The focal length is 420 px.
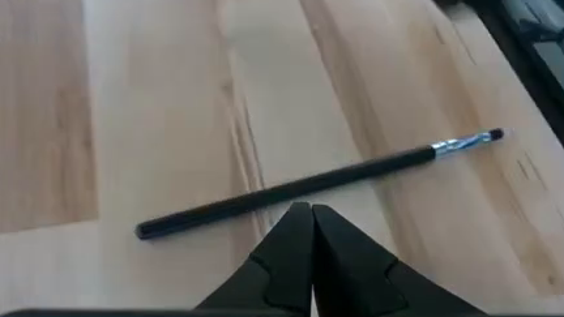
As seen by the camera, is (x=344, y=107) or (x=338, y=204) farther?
(x=344, y=107)

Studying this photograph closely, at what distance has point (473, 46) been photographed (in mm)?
199

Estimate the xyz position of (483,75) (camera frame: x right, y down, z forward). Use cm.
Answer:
(9.0, -3.7, 19.1)

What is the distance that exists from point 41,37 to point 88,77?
0.024 m

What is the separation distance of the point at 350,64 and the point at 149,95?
81 mm

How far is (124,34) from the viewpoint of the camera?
154 millimetres

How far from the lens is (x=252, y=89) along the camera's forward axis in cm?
15.5

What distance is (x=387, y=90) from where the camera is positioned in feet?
0.562

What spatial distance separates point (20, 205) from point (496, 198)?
157 mm

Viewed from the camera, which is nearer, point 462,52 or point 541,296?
point 541,296

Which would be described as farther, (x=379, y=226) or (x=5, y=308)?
(x=379, y=226)

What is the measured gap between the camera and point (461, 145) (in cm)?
16.5

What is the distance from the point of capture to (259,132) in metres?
0.146

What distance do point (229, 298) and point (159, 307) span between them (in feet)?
0.193

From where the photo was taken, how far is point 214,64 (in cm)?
15.7

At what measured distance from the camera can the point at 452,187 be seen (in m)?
0.155

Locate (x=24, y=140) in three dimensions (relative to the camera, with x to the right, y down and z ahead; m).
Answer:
(-0.078, -0.006, 0.125)
